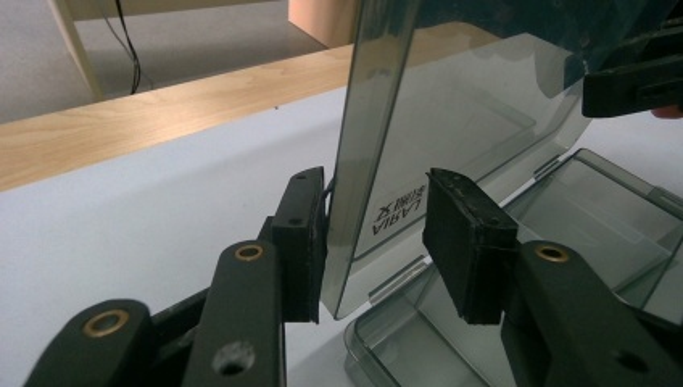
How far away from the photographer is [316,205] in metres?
0.090

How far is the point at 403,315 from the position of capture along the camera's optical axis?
16.6 centimetres

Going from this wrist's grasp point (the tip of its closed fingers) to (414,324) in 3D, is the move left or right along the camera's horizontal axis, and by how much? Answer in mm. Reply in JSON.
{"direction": "right", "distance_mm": 25}

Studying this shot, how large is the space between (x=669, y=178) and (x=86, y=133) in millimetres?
456

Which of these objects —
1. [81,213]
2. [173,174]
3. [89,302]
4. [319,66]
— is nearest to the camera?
[89,302]

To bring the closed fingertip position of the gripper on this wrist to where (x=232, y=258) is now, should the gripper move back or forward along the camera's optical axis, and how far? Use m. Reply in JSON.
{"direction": "back", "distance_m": 0.039}

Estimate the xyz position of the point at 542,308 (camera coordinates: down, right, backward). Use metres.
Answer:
(0.020, 0.036, -0.062)

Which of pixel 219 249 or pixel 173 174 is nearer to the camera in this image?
pixel 219 249

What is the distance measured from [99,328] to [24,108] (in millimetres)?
1605

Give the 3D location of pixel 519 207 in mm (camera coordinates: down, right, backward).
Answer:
(8, 104, -204)

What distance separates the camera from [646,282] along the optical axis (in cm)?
17.0

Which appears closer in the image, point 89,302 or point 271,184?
point 89,302

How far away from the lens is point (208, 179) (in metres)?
0.215

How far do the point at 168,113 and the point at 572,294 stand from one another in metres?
0.305

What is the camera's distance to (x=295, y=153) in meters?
0.242

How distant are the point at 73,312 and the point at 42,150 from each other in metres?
0.152

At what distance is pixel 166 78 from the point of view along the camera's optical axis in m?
1.426

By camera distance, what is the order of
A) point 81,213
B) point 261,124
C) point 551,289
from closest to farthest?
point 551,289
point 81,213
point 261,124

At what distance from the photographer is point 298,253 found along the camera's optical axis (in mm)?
79

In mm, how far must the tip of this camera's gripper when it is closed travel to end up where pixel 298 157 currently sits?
137

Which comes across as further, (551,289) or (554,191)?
(554,191)

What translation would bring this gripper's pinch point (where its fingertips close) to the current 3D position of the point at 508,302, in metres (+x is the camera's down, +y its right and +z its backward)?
(0.022, 0.027, 0.036)

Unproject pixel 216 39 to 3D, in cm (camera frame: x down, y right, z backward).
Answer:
(-75.5, -61.2, -170.3)

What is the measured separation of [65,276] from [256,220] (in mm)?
92

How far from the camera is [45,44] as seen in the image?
1507 mm

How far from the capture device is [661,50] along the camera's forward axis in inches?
7.93

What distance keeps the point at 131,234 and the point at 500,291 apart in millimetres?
179
